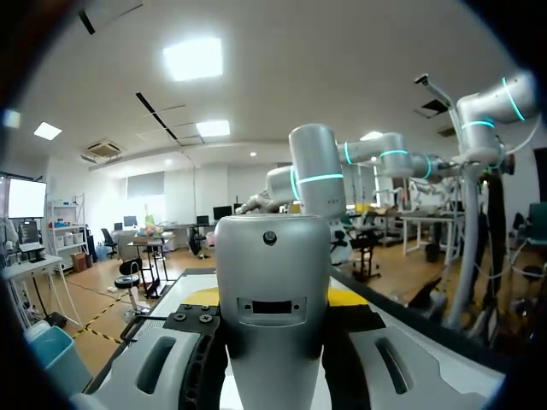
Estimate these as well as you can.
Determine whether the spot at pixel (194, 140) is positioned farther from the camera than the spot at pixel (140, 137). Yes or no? yes
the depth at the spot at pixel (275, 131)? It's roughly 3.51 m from the lens.
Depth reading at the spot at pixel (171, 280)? Estimated at 2.37 m.
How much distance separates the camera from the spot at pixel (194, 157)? Maybe 4.15 m.
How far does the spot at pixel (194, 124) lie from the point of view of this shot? Roughly 2.74 m.
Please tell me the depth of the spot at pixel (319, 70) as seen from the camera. Roughly 1.65 m.
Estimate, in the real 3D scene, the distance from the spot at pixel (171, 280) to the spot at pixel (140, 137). Roughly 2.78 m.
